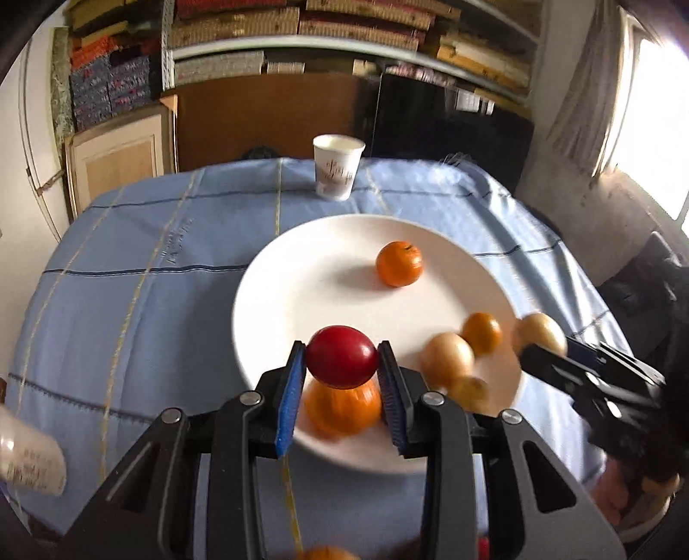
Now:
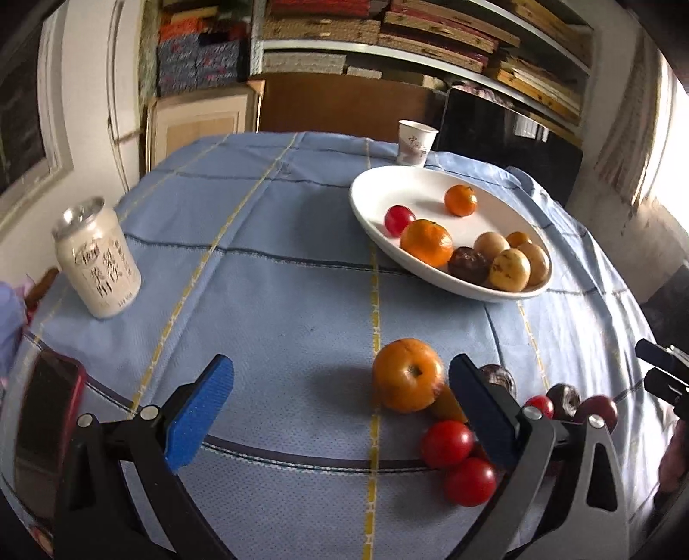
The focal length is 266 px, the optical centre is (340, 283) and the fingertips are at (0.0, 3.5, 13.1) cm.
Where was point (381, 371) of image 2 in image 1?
out of view
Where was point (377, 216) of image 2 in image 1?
[287, 318]
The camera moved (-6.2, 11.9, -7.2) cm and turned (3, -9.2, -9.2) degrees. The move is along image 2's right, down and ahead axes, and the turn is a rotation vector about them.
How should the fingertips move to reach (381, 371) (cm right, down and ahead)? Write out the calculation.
Match in image 1: out of view, so can't triangulate
Estimated depth ≈ 14.2 cm
Right of the camera ≈ 2.3 cm
Down from the camera ≈ 4.9 cm
From the fingertips = (right, down, depth) − fingertips = (2.3, 4.9, 14.2) − (0.0, 3.5, 13.1) = (2.3, 1.4, 1.1) cm
Between the fingers? maybe
